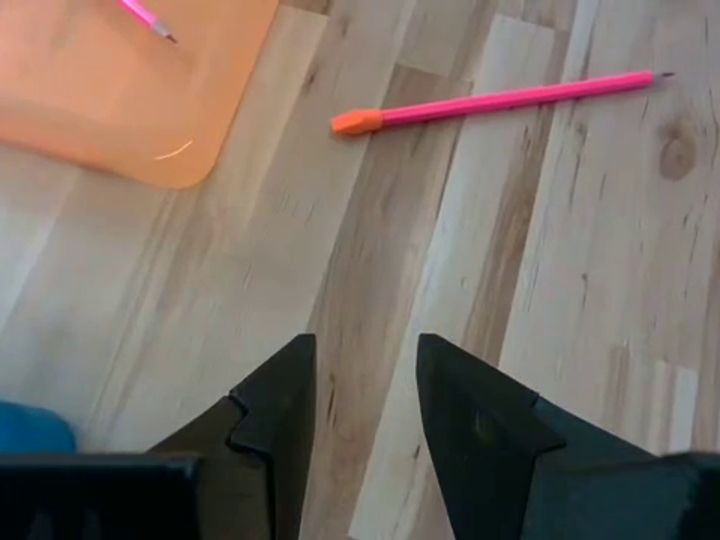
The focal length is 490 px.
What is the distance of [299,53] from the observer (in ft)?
0.868

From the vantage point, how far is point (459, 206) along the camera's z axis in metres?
0.244

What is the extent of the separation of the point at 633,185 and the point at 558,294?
2.87 inches

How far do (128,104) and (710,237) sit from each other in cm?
30.2

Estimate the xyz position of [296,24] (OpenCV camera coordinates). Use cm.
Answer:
(-3.6, -13.7, 27.0)

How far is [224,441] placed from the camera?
6.0cm

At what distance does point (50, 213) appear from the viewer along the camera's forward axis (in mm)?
230

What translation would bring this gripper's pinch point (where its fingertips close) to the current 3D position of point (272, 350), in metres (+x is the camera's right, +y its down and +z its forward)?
(-0.043, 0.016, 0.108)

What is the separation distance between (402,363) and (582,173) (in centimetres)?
13.5

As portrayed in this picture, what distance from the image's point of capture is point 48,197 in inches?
9.15

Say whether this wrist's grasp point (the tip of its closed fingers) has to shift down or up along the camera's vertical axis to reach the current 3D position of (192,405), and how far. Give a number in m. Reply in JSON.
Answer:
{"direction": "down", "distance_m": 0.040}

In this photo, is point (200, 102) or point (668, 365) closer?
point (668, 365)

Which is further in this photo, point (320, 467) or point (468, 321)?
point (468, 321)

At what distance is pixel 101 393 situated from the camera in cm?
20.7

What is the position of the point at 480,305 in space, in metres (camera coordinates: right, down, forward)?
(0.056, 0.016, 0.230)

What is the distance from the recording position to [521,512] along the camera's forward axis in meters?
0.064

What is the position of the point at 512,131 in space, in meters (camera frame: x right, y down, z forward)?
(0.079, -0.072, 0.258)

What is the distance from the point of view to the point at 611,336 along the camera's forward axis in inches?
9.04

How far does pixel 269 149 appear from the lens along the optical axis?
0.247 meters

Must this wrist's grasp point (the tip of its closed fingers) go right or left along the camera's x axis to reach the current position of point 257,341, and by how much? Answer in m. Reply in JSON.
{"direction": "left", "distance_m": 0.050}

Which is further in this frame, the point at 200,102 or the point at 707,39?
the point at 707,39

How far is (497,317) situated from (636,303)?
67 mm

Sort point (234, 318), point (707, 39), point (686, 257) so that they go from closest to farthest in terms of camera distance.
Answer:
point (234, 318) < point (686, 257) < point (707, 39)

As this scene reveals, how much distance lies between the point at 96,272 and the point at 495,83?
227mm

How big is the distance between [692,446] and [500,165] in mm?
153

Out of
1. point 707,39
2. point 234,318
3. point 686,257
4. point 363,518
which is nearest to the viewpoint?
point 363,518

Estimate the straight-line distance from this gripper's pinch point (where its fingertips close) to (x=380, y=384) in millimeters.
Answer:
111
